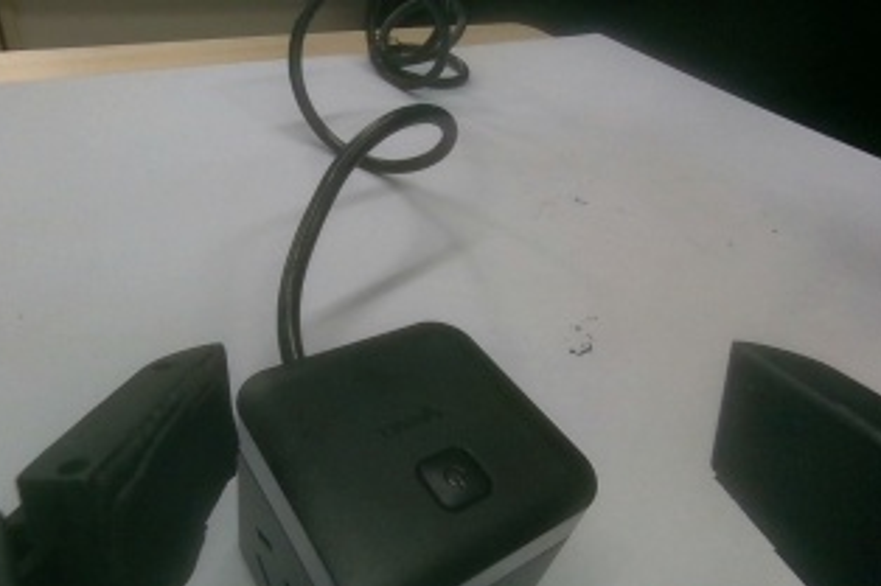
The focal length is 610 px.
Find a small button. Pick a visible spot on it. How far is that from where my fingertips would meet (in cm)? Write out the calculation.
Where the fingertips would meet: pixel (467, 377), depth ≈ 11.4 cm
Small button: pixel (453, 478), depth ≈ 11.6 cm
Ahead = object depth - fingertip depth = 11.6 - 11.4 = 0.2 cm
Right of the fingertips ≈ -0.2 cm
Down from the fingertips ≈ 1.9 cm
Total distance = √(ahead² + right² + down²) = √(0.2² + (-0.2)² + 1.9²) = 1.9 cm
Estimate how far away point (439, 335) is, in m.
0.15
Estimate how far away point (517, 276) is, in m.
0.28
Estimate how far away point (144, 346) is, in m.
0.21
